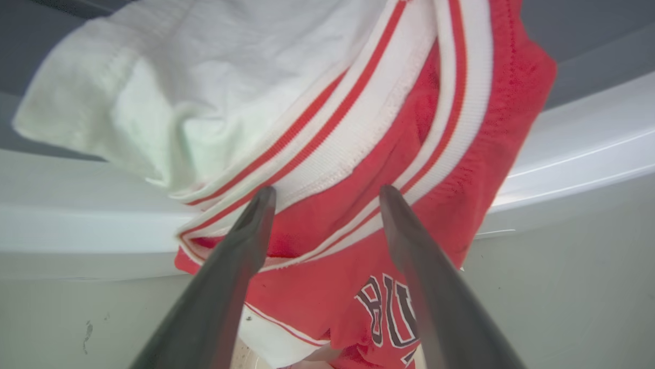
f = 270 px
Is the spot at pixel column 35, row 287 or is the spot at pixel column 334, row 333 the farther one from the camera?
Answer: spot at pixel column 35, row 287
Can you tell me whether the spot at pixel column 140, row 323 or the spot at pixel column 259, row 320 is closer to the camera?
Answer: spot at pixel column 259, row 320
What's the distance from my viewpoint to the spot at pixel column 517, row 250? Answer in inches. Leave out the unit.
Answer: 16.5
